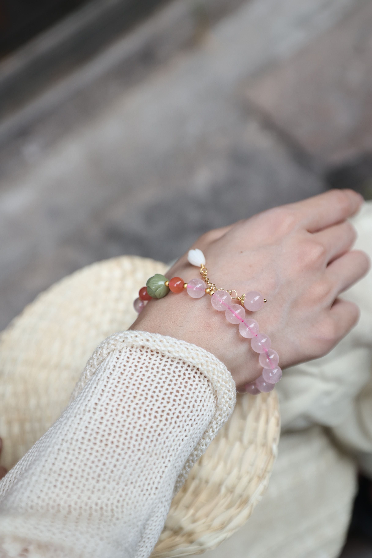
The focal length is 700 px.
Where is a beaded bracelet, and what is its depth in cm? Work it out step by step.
Location: (230, 313)
Edges: (155, 274), (281, 371)
Size in pixels = sqrt((281 - 155)^2 + (371 - 274)^2) = 159 px
Physical size: about 6.5 cm
Distance = focal length * physical size / size in pixels = 700 * 6.5 / 159 = 28.6 cm
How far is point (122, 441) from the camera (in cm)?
24.0
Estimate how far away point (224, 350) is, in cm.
27.8
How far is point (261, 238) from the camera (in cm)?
31.0
